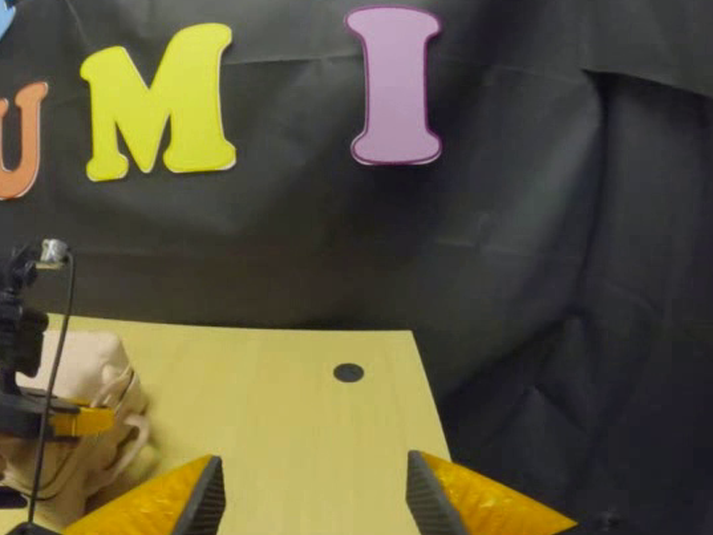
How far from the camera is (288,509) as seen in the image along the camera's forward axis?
45.9 cm

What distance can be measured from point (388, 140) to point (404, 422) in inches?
20.98

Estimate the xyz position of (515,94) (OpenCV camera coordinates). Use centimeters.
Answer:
(30.3, -36.9, 72.3)

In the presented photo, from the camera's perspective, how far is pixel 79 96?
2.256 feet

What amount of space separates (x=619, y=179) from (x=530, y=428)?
72.1cm

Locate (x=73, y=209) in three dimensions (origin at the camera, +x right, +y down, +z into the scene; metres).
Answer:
(-0.578, -0.154, 0.762)

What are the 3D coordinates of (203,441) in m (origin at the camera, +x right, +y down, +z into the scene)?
(-0.220, 0.287, 0.564)

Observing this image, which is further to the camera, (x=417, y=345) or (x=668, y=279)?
(x=417, y=345)

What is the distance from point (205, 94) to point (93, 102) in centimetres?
23.9

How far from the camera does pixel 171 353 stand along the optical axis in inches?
30.47

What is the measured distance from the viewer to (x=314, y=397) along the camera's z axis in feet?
2.252

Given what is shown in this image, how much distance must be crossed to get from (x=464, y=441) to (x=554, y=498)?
0.323 meters

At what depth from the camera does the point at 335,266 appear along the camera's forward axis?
826 millimetres

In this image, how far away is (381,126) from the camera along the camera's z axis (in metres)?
0.725

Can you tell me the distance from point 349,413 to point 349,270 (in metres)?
0.311

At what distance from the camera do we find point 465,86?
0.713 m

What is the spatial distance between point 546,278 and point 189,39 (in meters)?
0.878

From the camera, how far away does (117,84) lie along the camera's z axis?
2.227 ft

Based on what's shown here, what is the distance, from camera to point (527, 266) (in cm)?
84.8

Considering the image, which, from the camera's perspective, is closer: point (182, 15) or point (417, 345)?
point (182, 15)
